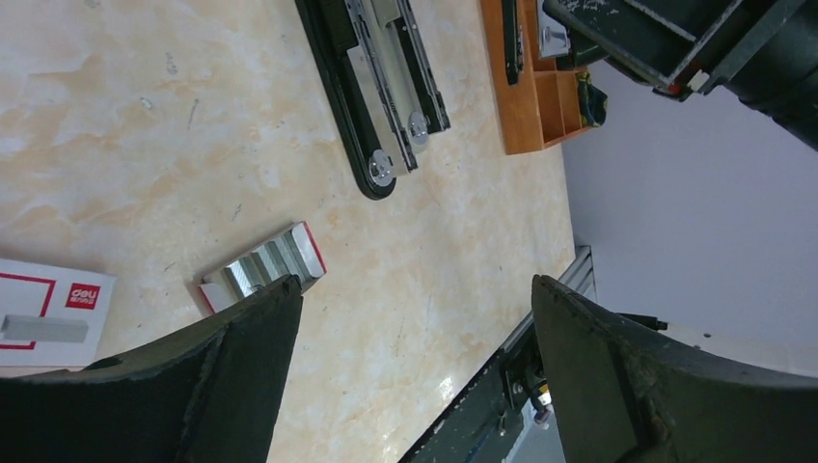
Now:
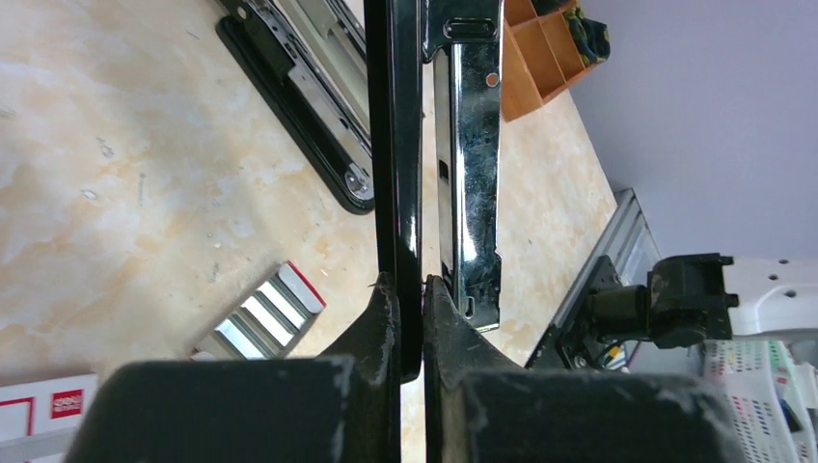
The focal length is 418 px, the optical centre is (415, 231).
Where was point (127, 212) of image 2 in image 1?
[175, 131]
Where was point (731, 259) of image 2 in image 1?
[666, 325]
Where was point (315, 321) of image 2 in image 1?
[313, 285]
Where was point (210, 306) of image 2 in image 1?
[225, 243]
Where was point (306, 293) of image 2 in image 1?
[311, 256]
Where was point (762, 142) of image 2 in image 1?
[707, 235]
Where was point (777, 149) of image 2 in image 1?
[717, 244]
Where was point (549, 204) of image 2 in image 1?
[523, 239]
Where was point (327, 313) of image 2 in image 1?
[323, 281]
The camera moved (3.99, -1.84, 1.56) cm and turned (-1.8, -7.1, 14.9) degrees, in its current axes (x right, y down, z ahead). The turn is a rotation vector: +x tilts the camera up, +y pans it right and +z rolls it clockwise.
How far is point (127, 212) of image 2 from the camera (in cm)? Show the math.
Same point in image 1: (175, 131)
Lens distortion: small
Without the rotation = (175, 131) rotated by (1.8, 7.1, -14.9) degrees = (220, 179)
Disparity in x = 220 - 127 = 93 px
Pixels from centre = 220 - 415 = -195 px
Depth = (focal length * move right - pixels from centre * move ahead) / disparity = (418 * 3.99 - (-195) * 1.56) / 93 = (1667.82 - (-304.2)) / 93 = 1972.02 / 93 = 21.2 cm
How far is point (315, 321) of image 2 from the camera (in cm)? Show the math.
Same point in image 1: (313, 285)
Lens distortion: small
Without the rotation = (313, 285) rotated by (1.8, 7.1, -14.9) degrees = (381, 288)
Disparity in x = 381 - 315 = 66 px
Pixels from centre = 381 - 415 = -34 px
Depth = (focal length * move right - pixels from centre * move ahead) / disparity = (418 * 3.99 - (-34) * 1.56) / 66 = (1667.82 - (-53.04)) / 66 = 1720.86 / 66 = 26.1 cm
